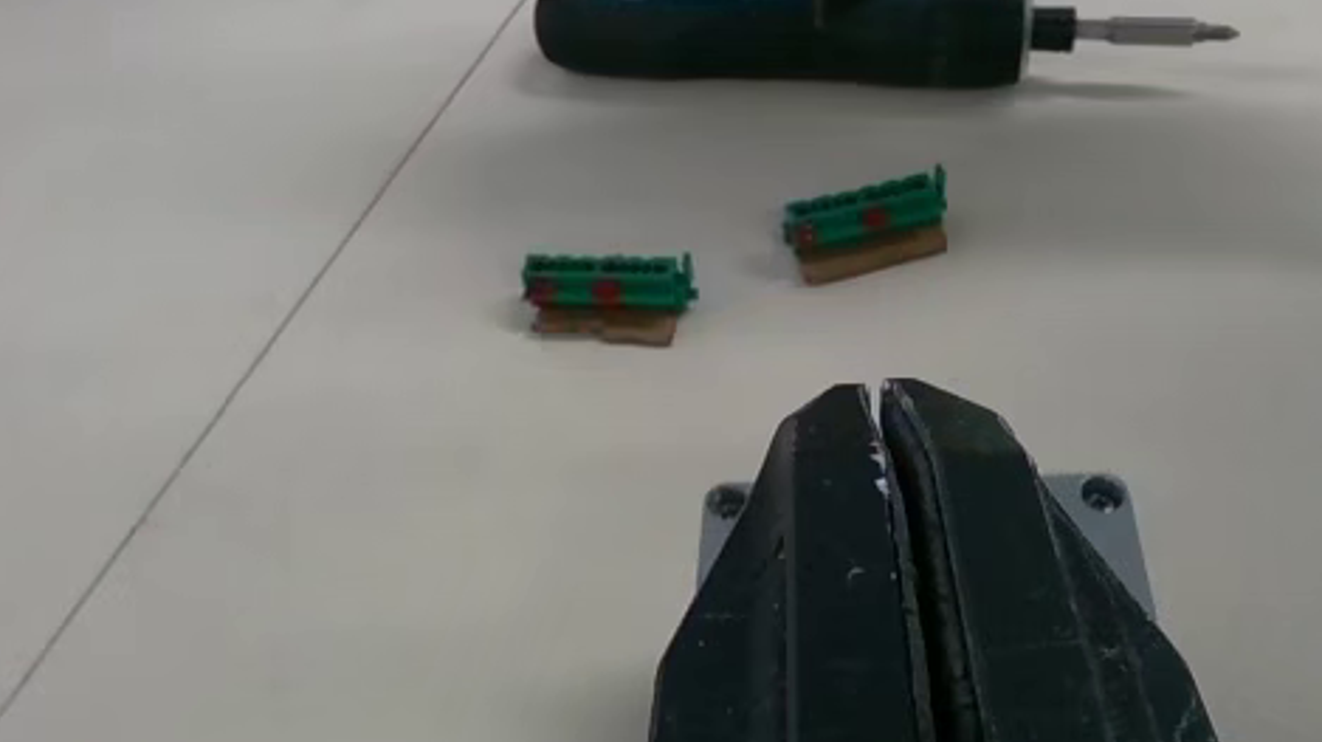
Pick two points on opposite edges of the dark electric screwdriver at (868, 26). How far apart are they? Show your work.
Physical size ≈ 21.6 cm
Edge pixels: (536, 26), (1224, 26)
Size in the image = 1224 - 536 = 688 px
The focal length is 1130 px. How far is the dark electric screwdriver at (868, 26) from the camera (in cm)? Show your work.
Depth = focal length * physical size / size in the image = 1130 * 21.6 / 688 = 35.5 cm
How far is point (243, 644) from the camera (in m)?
0.237
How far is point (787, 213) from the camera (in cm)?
29.0
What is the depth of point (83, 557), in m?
0.256
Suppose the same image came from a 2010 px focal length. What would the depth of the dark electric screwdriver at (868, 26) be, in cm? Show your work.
Depth = focal length * physical size / size in the image = 2010 * 21.6 / 688 = 63.1 cm
